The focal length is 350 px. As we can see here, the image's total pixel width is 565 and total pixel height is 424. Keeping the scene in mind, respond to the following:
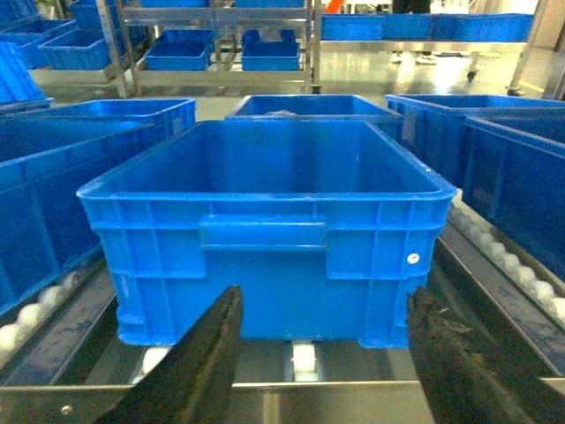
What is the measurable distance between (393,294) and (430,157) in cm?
61.0

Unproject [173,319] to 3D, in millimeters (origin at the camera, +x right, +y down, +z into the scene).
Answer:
(-111, 96, 338)

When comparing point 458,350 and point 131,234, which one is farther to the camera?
point 131,234

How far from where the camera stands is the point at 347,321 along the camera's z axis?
0.335m

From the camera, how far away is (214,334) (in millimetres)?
77

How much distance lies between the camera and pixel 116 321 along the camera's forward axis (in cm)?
38.5

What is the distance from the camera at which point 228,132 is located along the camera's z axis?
66.9cm

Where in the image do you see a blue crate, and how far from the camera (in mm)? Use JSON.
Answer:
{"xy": [265, 239], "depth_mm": 281}

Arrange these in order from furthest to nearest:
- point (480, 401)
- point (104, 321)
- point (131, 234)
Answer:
point (104, 321) → point (131, 234) → point (480, 401)

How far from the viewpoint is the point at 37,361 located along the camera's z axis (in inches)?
12.29

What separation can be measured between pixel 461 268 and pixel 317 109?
28.99 inches

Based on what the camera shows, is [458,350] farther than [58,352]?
No

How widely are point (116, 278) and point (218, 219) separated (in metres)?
0.122

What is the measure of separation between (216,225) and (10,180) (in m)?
0.267

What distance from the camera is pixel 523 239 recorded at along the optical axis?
550mm

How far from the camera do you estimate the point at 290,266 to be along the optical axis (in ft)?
1.009

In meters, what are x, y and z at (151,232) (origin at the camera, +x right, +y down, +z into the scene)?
(-0.116, 0.011, 0.296)

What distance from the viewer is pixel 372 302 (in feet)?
1.063
